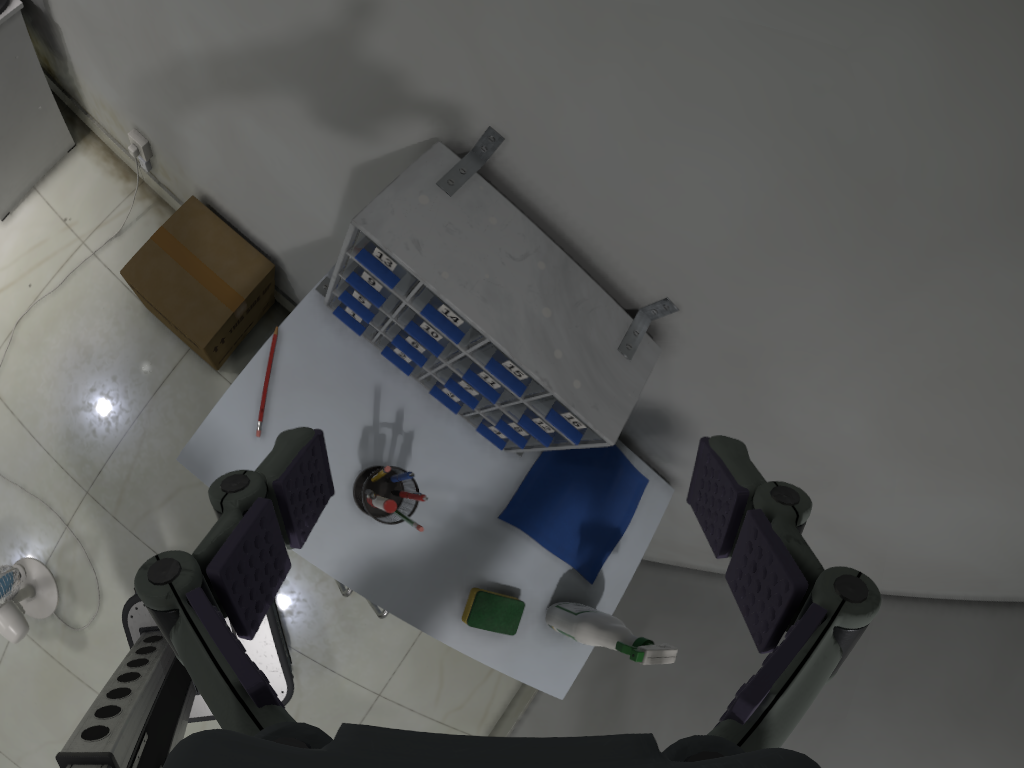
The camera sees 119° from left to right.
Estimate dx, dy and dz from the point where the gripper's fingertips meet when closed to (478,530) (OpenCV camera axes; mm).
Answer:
(-56, 224, 670)

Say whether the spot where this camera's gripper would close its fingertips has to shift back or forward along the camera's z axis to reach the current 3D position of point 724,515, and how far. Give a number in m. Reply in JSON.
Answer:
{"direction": "back", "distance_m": 0.025}

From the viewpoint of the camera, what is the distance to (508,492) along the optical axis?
844 millimetres

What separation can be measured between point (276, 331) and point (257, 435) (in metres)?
0.162

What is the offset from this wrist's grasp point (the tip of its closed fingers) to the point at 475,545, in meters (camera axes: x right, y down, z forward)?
(-0.061, 0.249, 0.664)

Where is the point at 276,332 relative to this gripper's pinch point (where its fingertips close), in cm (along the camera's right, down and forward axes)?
(-36.3, -10.3, 56.3)

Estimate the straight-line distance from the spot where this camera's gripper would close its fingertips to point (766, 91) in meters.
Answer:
0.381

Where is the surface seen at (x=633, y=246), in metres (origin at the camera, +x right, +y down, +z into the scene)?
(0.143, -0.162, 0.557)

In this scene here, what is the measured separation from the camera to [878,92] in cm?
25.8

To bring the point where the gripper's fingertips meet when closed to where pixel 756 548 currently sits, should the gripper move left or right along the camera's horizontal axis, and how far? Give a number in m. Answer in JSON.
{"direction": "right", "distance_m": 0.053}

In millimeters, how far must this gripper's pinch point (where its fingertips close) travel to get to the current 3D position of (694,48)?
383

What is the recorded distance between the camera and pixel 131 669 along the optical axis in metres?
0.727

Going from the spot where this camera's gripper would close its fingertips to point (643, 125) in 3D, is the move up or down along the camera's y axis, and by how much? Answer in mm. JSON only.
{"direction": "up", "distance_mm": 269}

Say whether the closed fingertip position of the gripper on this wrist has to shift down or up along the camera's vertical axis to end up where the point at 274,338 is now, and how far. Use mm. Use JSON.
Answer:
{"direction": "up", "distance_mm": 93}

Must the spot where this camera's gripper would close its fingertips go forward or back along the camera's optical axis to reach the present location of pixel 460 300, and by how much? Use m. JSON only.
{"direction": "forward", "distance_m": 0.388}

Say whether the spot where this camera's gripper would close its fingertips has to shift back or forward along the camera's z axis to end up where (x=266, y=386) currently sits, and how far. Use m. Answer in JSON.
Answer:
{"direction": "forward", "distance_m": 0.545}

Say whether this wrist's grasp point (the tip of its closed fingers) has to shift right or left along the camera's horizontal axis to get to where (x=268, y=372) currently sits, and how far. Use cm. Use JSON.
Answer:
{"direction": "left", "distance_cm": 36.8}

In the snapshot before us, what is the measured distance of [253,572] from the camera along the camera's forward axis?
9.2 centimetres
